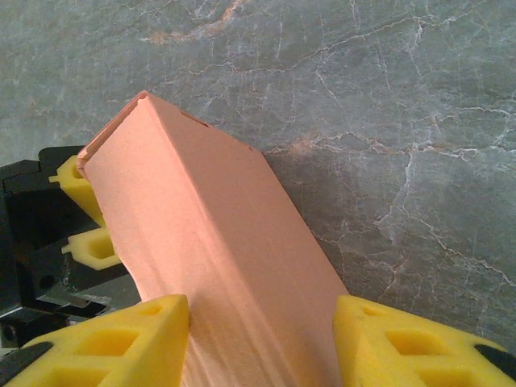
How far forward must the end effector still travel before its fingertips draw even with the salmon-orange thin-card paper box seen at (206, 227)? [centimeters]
Still 1.1 cm.
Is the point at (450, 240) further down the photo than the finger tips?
No.
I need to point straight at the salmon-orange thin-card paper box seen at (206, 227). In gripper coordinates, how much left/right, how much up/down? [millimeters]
Go 17 mm left and 21 mm up.
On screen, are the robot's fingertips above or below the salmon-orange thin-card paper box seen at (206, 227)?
The robot's fingertips appear below the salmon-orange thin-card paper box seen at (206, 227) in the photo.
